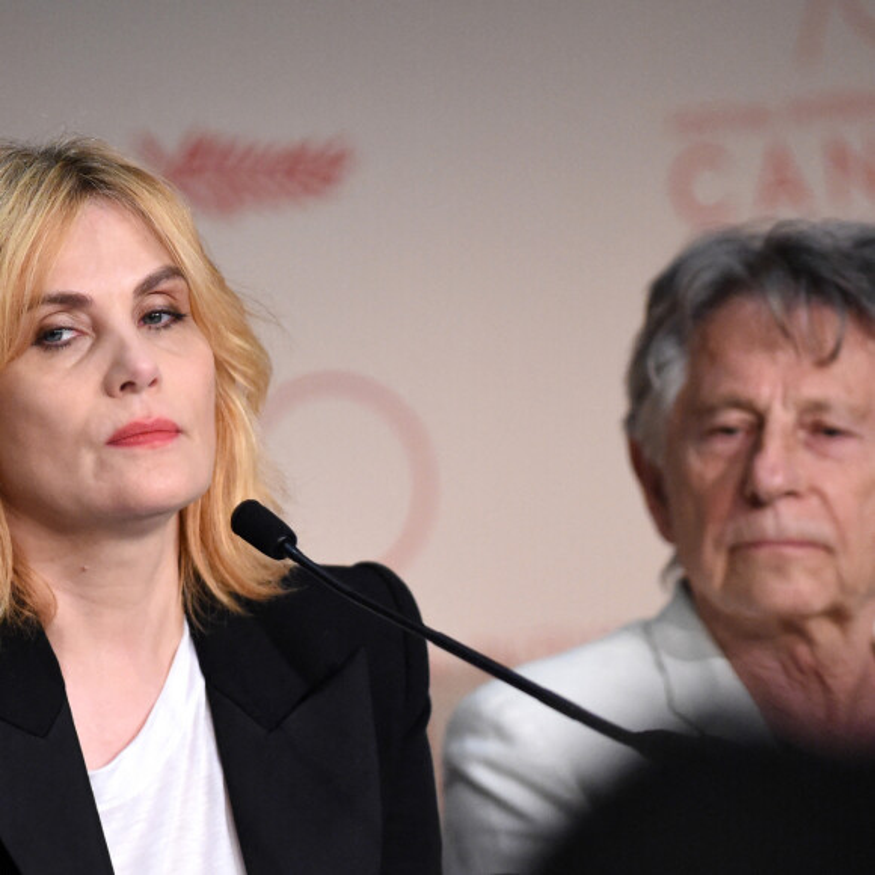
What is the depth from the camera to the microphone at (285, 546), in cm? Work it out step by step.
Opposite edges: (233, 512), (664, 752)
Real size across the line of sight ≈ 27.7 cm
Apparent size = √((664 − 233)² + (752 − 512)²) = 493 px
Focal length ≈ 6860 px
Depth = focal length × real size / apparent size = 6860 × 27.7 / 493 = 385.4 cm
